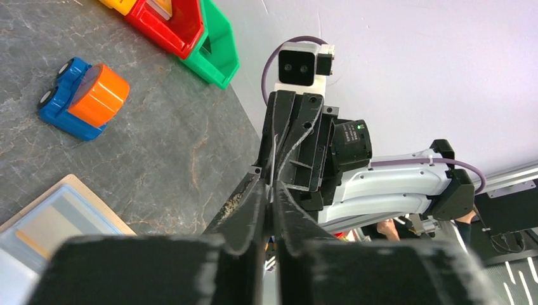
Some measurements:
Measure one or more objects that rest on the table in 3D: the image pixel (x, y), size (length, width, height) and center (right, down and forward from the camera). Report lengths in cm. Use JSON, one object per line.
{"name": "blue orange toy truck", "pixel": [85, 96], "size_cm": [9.0, 4.7, 7.6], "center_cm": [-19.9, -6.5, 28.8]}

